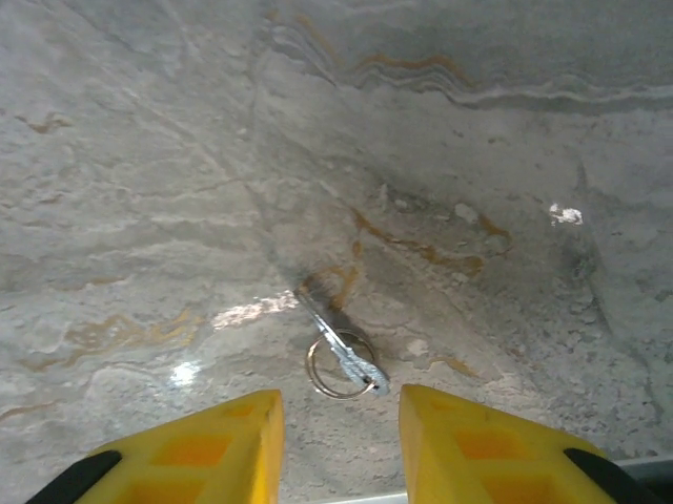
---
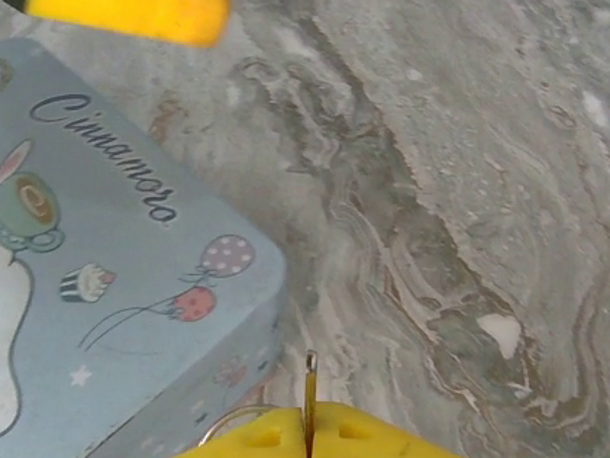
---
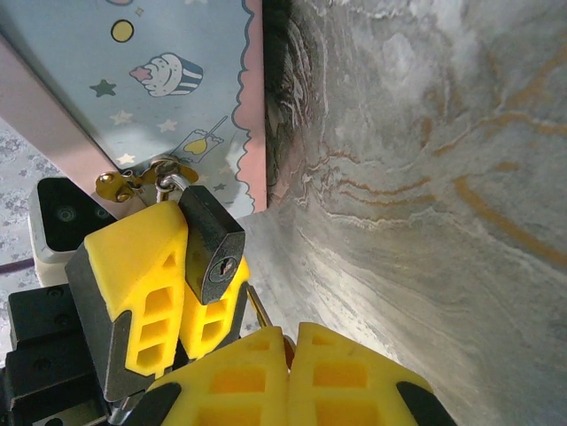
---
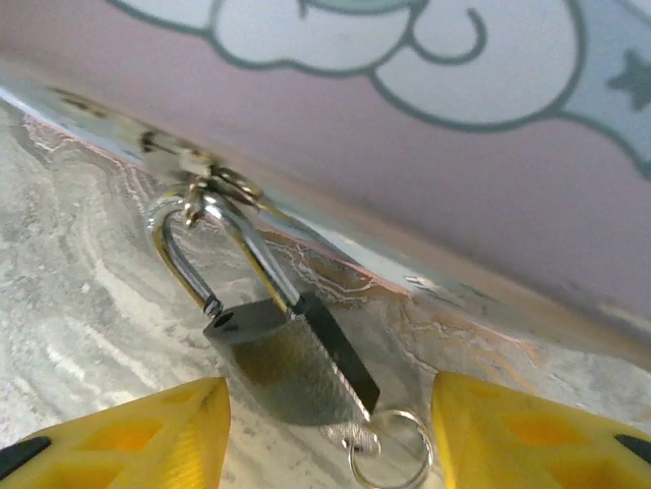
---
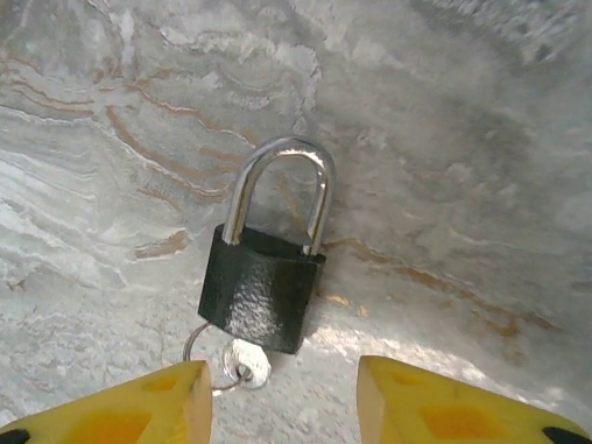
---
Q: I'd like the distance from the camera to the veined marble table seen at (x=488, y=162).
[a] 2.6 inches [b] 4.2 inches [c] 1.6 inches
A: b
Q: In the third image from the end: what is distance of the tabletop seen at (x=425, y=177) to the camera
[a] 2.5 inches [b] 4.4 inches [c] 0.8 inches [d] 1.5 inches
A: a
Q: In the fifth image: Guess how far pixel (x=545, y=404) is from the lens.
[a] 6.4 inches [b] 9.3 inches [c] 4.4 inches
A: c
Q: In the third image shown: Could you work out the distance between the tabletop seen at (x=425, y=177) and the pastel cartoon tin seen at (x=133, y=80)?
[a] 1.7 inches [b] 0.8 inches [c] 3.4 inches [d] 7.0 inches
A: c
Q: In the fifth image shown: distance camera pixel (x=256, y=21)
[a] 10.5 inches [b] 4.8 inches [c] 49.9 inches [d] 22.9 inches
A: b
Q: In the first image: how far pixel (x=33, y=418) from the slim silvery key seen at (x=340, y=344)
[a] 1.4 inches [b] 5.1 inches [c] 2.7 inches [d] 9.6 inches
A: b
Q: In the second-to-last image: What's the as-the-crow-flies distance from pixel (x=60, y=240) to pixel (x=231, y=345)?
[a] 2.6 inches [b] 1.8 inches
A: a
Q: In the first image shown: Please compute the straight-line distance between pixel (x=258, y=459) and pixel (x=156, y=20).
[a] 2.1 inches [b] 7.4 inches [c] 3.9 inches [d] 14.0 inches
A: c
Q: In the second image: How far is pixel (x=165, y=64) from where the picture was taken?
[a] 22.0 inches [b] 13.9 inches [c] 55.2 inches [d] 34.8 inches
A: b
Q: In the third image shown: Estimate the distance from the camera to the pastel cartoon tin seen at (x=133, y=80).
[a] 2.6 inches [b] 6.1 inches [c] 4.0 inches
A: c
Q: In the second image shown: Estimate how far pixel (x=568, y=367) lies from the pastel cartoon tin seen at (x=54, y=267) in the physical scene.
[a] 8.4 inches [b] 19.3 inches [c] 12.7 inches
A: a
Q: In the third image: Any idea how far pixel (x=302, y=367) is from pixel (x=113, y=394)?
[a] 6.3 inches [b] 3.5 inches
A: b
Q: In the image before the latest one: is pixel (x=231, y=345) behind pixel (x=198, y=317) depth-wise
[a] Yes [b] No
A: b
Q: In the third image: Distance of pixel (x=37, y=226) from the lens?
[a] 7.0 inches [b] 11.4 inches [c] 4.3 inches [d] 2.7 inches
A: a
